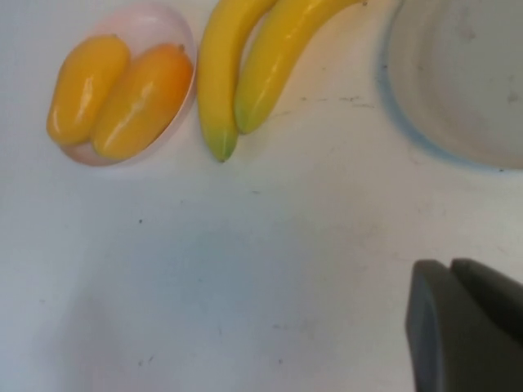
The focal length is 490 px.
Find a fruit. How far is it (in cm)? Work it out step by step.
Location: (95, 64)
Edge pixels: (54, 140), (110, 35)
Apparent size = √((110 - 54)² + (140 - 35)²) = 119 px
Physical size ≈ 11.7 cm
Depth = focal length × physical size / apparent size = 490 × 11.7 / 119 = 48.2 cm
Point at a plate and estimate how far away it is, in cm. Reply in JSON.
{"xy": [456, 49], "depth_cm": 37.2}
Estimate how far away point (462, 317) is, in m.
0.089
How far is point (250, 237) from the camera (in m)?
0.412
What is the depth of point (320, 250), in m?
0.381
